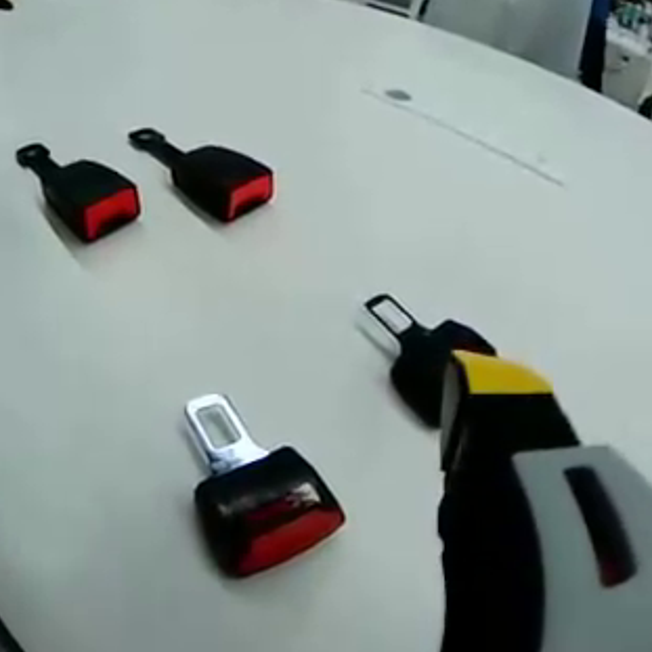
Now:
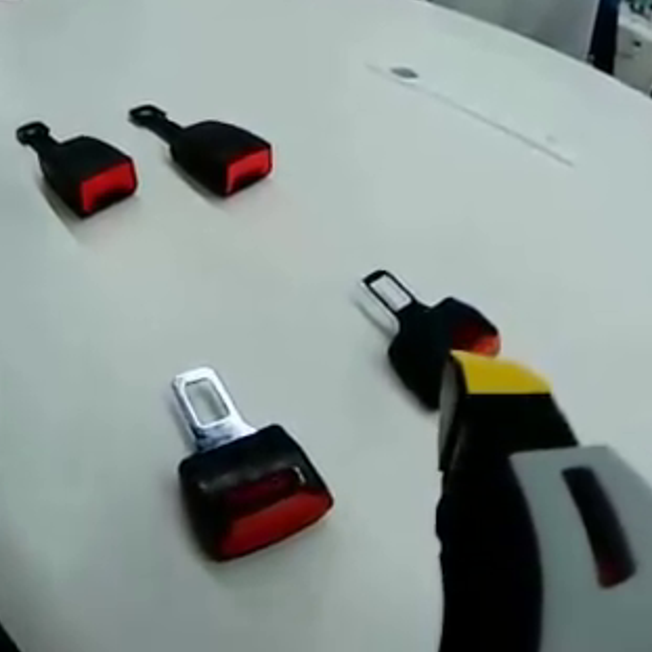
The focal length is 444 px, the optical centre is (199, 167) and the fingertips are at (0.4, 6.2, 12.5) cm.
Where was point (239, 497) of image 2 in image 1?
[256, 518]
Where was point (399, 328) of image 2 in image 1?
[401, 350]
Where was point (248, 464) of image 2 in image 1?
[264, 486]
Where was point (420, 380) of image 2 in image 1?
[421, 400]
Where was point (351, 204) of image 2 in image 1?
[350, 227]
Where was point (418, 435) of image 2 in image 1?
[421, 450]
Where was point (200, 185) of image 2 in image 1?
[201, 210]
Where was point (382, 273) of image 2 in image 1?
[384, 297]
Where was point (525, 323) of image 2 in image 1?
[523, 337]
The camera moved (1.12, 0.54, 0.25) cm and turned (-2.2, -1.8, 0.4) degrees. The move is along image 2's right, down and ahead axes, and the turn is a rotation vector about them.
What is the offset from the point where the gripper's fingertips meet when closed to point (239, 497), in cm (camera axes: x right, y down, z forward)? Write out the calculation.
Match in image 1: (256, 518)
Lens distortion: too large to triangulate
Estimated depth ≈ 12.4 cm
Right of the camera ≈ 1.4 cm
Down from the camera ≈ 11.6 cm
From the fingertips = (right, down, depth) − fingertips = (1.4, 11.6, 12.4) − (0.4, 6.2, 12.5) = (1.0, 5.4, -0.1) cm
Between the fingers? no
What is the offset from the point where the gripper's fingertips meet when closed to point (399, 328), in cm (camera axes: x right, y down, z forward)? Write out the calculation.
Match in image 1: (401, 350)
Lens distortion: too large to triangulate
Estimated depth ≈ 19.9 cm
Right of the camera ≈ 10.1 cm
Down from the camera ≈ 8.2 cm
From the fingertips = (right, down, depth) − fingertips = (10.1, 8.2, 19.9) − (0.4, 6.2, 12.5) = (9.7, 2.0, 7.4) cm
Between the fingers? no
